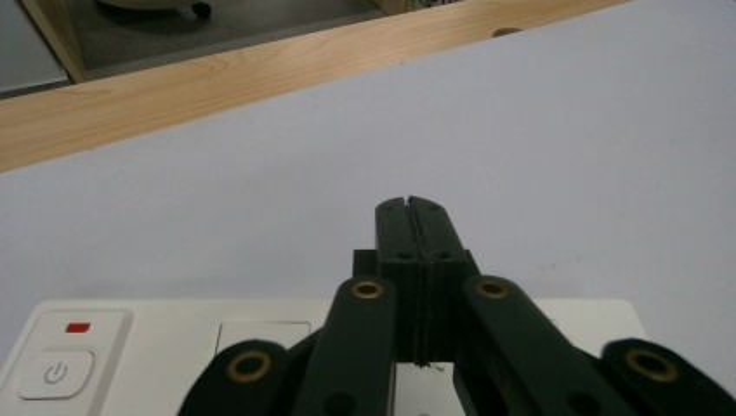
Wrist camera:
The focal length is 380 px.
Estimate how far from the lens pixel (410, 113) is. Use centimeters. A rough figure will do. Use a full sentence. The z-distance from the camera to pixel (410, 113) is 24 cm.
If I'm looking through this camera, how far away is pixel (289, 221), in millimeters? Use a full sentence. In this image, the depth of pixel (289, 221) is roughly 184 mm.
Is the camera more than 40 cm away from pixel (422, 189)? No.
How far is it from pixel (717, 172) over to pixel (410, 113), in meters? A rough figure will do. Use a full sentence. Taking depth into account, pixel (717, 172) and pixel (410, 113) are 0.19 m apart.
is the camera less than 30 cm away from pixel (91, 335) Yes.
